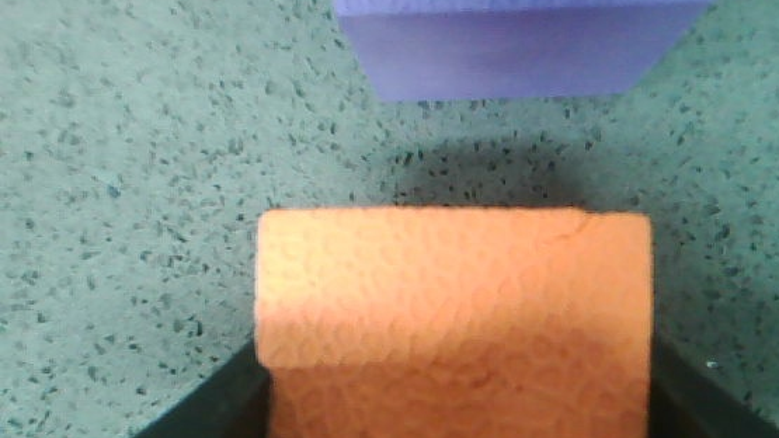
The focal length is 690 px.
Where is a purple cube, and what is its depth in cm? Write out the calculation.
Pixel: (456, 7)
Endpoints: (336, 9), (702, 9)
Size in the image = 702 - 336 = 366 px
True size ~ 5.8 cm
Distance = focal length * true size / size in the image = 690 * 5.8 / 366 = 10.9 cm
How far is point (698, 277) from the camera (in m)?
0.164
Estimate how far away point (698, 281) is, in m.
0.164
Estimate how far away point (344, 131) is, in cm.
16.8
